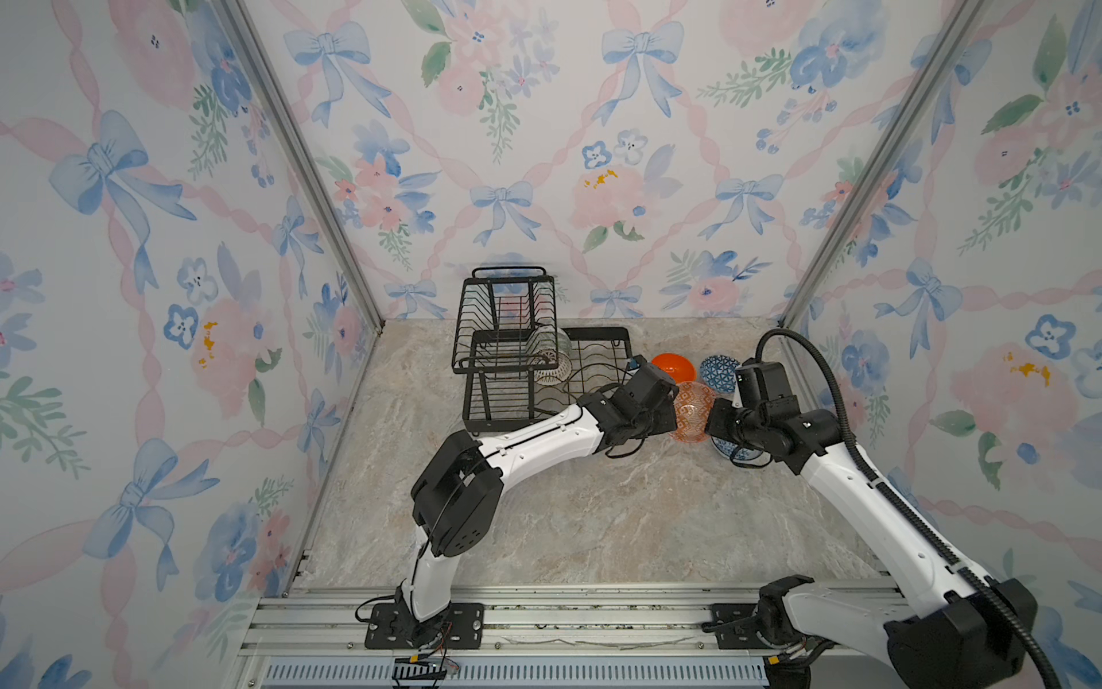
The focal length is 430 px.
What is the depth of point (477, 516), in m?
0.48
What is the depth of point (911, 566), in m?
0.43
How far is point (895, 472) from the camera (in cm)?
86.7
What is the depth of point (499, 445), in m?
0.52
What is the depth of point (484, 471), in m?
0.49
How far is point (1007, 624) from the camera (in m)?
0.37
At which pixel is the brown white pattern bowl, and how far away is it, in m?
(552, 377), 1.085 m
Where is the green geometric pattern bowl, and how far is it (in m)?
(560, 340), 1.104 m
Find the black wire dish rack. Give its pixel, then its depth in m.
(522, 368), 0.813 m
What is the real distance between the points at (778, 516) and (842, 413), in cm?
45.7
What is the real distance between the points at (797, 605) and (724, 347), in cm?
68.3
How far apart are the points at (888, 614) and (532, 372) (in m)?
0.61
